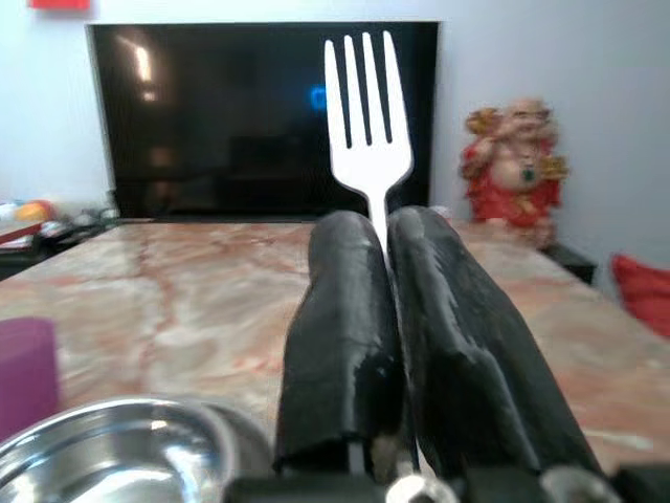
<question>In three-dimensional space, how far apart are the fork @ 372,168 and point 430,215?</question>
<answer>2.7 cm</answer>
<question>What distance is the fork @ 372,168 from the camera at?</question>
<answer>11.3 cm</answer>
<question>Need to know the nearer one: point 210,325 or point 260,245.</question>
<answer>point 210,325</answer>
<question>Tell me the distance between the camera and point 627,336.</question>
<answer>47.1 cm</answer>
